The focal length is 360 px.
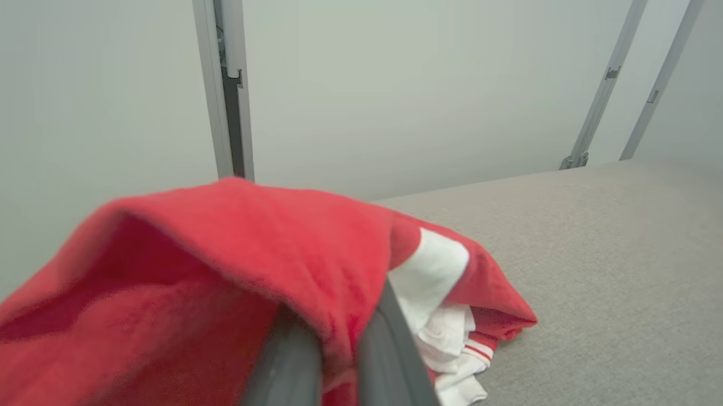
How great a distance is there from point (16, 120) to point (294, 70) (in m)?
0.46

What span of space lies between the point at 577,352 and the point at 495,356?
0.08m

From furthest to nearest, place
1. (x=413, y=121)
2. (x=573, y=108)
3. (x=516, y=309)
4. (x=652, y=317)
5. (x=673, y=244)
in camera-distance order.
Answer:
(x=573, y=108), (x=413, y=121), (x=673, y=244), (x=652, y=317), (x=516, y=309)

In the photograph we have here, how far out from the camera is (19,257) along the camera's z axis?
0.60 metres

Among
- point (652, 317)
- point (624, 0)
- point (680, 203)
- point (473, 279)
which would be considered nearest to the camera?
point (473, 279)

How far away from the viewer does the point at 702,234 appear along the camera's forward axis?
1.682 ft

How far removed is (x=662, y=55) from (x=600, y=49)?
0.15 metres

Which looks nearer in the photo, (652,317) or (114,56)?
(652,317)

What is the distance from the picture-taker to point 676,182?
677 mm

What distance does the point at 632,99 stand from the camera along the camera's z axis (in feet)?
3.37

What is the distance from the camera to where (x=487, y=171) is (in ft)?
3.56

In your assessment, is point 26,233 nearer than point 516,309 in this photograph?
No

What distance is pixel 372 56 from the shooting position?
73.0 centimetres

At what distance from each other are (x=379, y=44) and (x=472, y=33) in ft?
0.77

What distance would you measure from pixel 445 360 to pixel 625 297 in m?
0.25

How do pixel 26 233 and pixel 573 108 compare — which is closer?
pixel 26 233

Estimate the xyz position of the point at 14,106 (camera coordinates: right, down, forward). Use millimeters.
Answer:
(-537, -150, 501)

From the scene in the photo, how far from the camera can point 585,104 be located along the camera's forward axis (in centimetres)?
111.6

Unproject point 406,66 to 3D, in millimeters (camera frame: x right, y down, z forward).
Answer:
(94, -297, 776)

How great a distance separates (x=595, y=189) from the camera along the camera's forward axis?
61.8 cm

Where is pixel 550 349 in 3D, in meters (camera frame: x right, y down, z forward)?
(0.171, 0.133, 0.323)

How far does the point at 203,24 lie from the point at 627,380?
719 millimetres

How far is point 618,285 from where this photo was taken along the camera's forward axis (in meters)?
0.40
